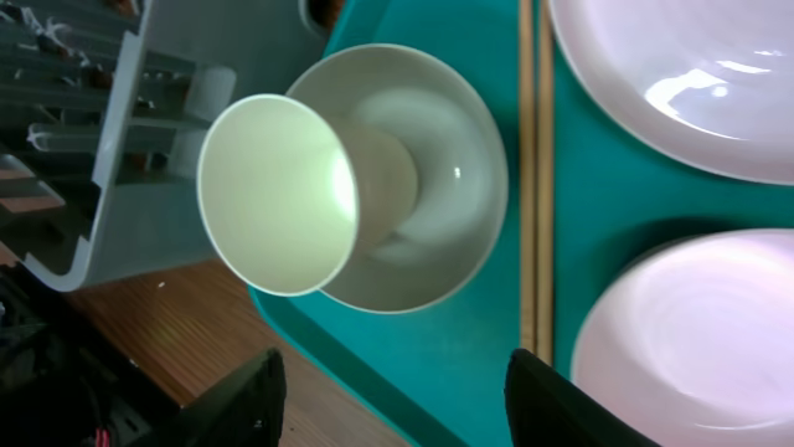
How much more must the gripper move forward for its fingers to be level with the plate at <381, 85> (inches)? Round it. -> Around 5 in
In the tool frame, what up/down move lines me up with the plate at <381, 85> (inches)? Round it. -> 2 in up
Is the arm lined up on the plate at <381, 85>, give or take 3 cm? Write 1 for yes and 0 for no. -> 0
